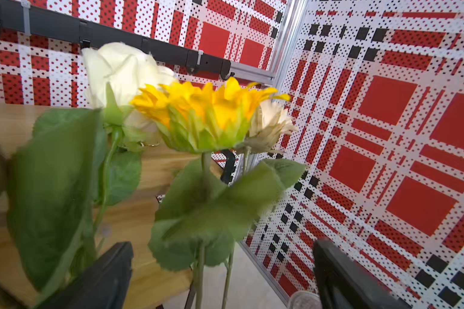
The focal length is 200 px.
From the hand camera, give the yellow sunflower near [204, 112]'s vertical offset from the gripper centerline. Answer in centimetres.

Roughly 4.6 cm up.

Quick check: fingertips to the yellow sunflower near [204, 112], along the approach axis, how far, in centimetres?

5.1 cm in the pointing direction.

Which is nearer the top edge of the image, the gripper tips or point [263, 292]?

The gripper tips are nearer the top of the image than point [263, 292].

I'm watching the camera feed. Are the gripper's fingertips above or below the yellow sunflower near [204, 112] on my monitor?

In the image, the gripper's fingertips are below the yellow sunflower near [204, 112].

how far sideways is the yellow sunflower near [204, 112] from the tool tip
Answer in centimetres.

1.0 cm to the left to line up with the yellow sunflower near [204, 112].

